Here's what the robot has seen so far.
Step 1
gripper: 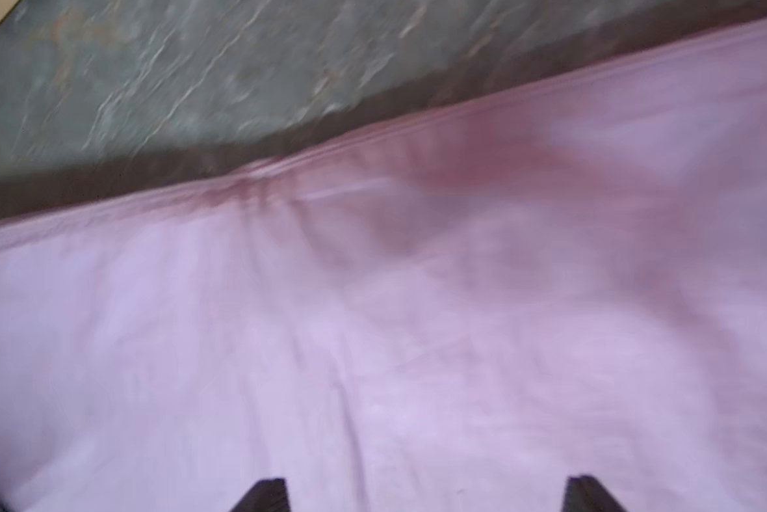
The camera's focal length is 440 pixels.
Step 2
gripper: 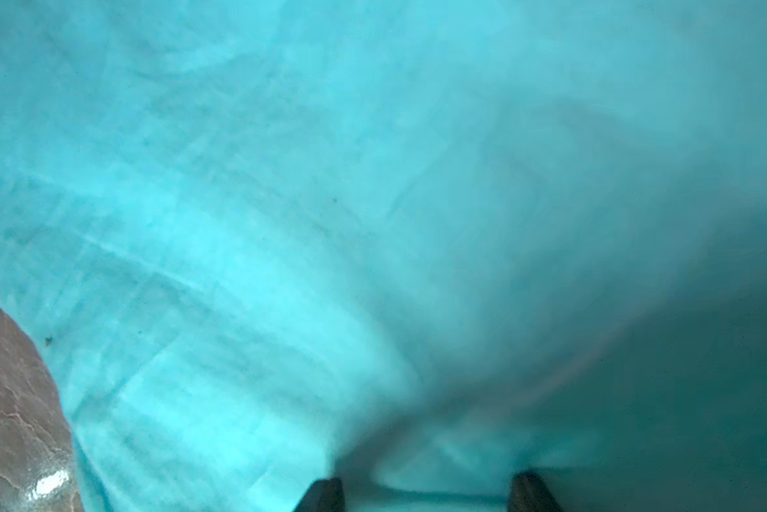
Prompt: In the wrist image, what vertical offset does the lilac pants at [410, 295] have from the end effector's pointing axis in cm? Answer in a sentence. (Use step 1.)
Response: The lilac pants at [410, 295] are 0.9 centimetres up.

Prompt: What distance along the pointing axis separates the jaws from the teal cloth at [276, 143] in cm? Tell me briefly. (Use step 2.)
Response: 3.2 centimetres forward.

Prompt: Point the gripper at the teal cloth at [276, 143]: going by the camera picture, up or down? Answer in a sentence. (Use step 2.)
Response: Camera frame says up.

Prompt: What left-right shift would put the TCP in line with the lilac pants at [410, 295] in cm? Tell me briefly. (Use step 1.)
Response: Roughly 0.4 centimetres left for the lilac pants at [410, 295].

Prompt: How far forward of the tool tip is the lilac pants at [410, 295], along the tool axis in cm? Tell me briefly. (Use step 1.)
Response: Roughly 7.0 centimetres ahead of the tips.

